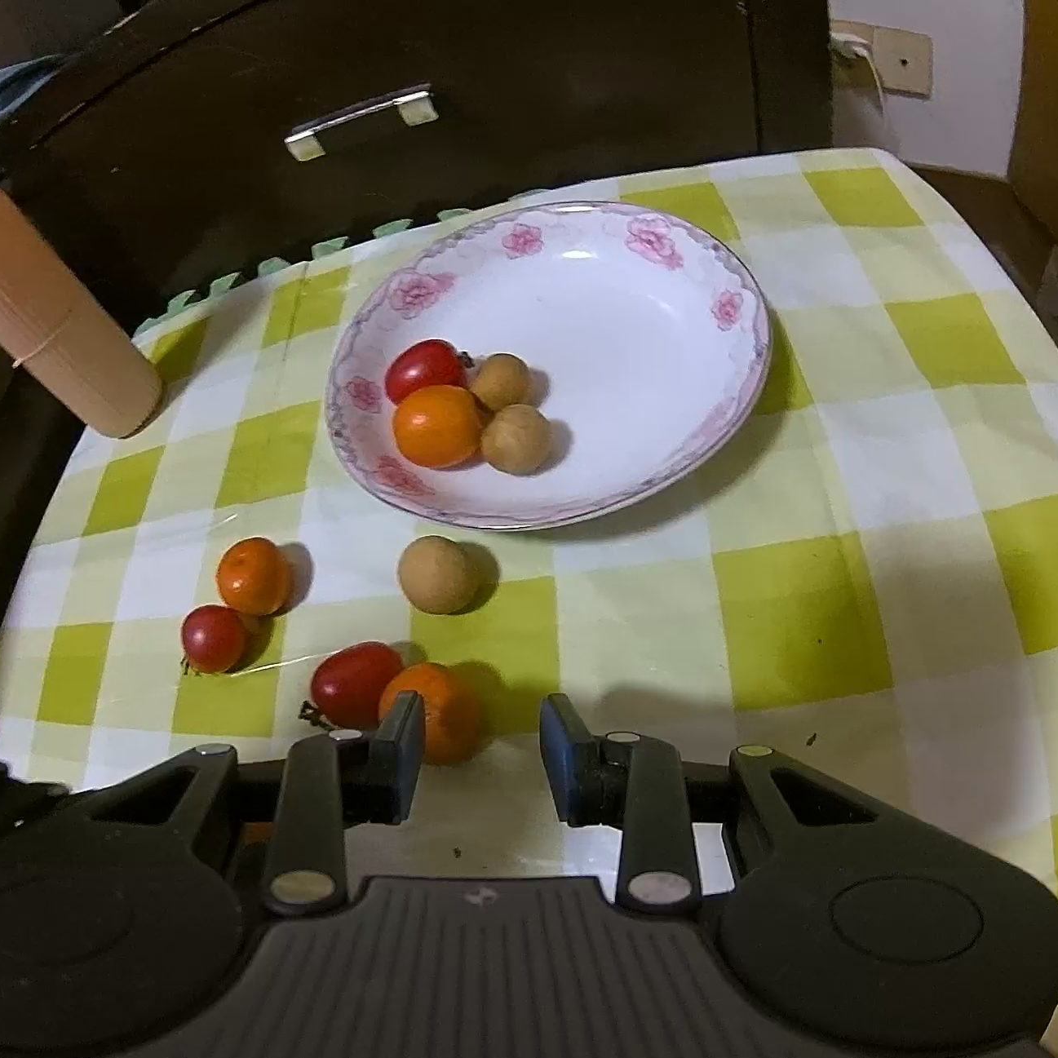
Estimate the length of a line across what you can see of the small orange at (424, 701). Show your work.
Actual size ≈ 3.5 cm
Opposite edges: (396, 675), (477, 751)
Size in pixels = √((477 − 396)² + (751 − 675)²) = 111 px
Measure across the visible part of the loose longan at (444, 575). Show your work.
Actual size ≈ 2.9 cm
Opposite edges: (397, 575), (479, 575)
Size in pixels = 479 − 397 = 82 px
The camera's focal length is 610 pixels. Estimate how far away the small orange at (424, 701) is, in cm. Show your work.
Distance = focal length × actual size / size in pixels = 610 × 3.5 / 111 = 19.2 cm
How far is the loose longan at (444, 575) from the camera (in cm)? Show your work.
Distance = focal length × actual size / size in pixels = 610 × 2.9 / 82 = 21.6 cm
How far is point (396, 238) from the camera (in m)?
0.340
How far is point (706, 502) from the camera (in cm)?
20.9
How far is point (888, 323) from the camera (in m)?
0.211
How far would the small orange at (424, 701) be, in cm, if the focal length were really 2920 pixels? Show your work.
Distance = focal length × actual size / size in pixels = 2920 × 3.5 / 111 = 92.1 cm
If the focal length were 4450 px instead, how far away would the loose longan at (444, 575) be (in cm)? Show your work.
Distance = focal length × actual size / size in pixels = 4450 × 2.9 / 82 = 157.4 cm
